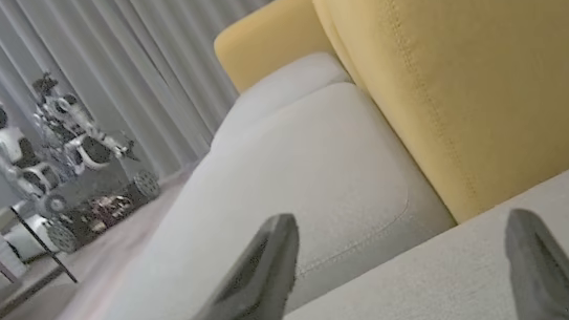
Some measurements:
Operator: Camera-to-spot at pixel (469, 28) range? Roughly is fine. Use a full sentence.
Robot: The estimated depth of the spot at pixel (469, 28) from the camera is 0.5 meters.
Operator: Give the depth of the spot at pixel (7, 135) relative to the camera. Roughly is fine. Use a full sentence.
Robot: The estimated depth of the spot at pixel (7, 135) from the camera is 3.7 meters.
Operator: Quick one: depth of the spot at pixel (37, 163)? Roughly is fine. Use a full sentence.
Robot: The spot at pixel (37, 163) has a depth from the camera of 3.8 meters.
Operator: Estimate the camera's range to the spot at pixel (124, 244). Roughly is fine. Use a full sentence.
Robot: In camera coordinates, the spot at pixel (124, 244) has a depth of 2.8 meters.
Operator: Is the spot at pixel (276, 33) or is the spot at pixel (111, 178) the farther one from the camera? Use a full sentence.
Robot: Of the spot at pixel (276, 33) and the spot at pixel (111, 178), the more remote from the camera is the spot at pixel (111, 178).
